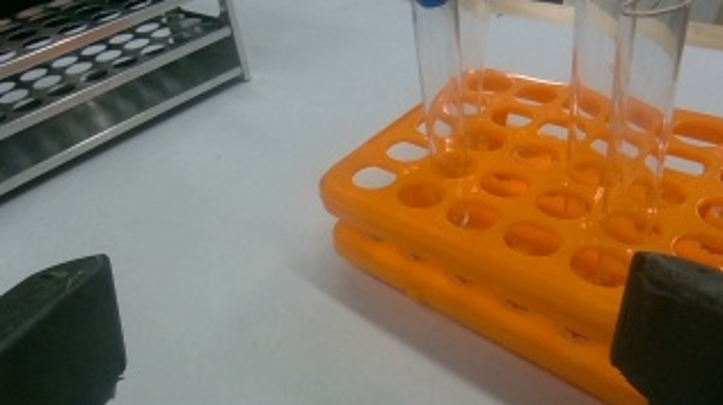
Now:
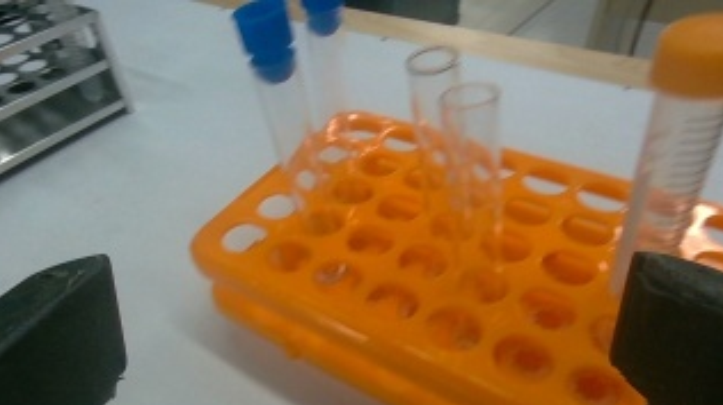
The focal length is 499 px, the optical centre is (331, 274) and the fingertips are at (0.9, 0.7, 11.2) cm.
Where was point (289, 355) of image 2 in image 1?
[410, 297]
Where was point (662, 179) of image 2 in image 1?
out of view
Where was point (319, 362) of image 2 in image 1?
[441, 304]
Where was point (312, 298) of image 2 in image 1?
[444, 236]
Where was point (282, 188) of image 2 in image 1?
[411, 134]
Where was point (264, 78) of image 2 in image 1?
[419, 3]
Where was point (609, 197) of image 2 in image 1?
out of view
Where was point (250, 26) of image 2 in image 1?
out of view
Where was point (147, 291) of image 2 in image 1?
[263, 237]
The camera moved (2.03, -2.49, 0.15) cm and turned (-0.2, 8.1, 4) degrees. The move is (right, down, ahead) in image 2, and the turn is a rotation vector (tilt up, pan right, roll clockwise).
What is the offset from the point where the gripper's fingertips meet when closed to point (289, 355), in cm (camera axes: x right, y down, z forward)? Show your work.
In image 1: (410, 297)
Lens distortion: small
Without the rotation = (410, 297) rotated by (0.2, -8.1, -4) degrees = (340, 292)
Shift in y = 292 - 355 = -63 px
Pixels from centre = 292 - 274 = 18 px
Depth = (focal length * move down - pixels from centre * move ahead) / shift = (499 * (-2.49) - 18 * 0.15) / (-63) = (-1242.51 - 2.7) / (-63) = -1245.21 / (-63) = 19.8 cm
Right of the camera = (x - centre x) * depth / focal length = (289 - 331) * 19.8 / 499 = -1.7 cm
Down from the camera = (y - centre y) * depth / focal length = (355 - 274) * 19.8 / 499 = 3.2 cm
Offset = (right, down, depth) - fingertips = (-1.7, 3.2, 19.8) - (0.9, 0.7, 11.2) = (-2.6, 2.5, 8.6) cm
If I closed now, would that point be between the fingertips? no
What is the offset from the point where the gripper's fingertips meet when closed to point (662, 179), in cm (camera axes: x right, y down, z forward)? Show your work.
In image 1: out of view, so can't triangulate
Estimated depth: about 12.8 cm
Right of the camera = (x - centre x) * depth / focal length = (662 - 331) * 12.8 / 499 = 8.5 cm
Down from the camera = (y - centre y) * depth / focal length = (179 - 274) * 12.8 / 499 = -2.4 cm
Offset = (right, down, depth) - fingertips = (8.5, -2.4, 12.8) - (0.9, 0.7, 11.2) = (7.6, -3.1, 1.6) cm
If I closed now, would that point be between the fingertips? no
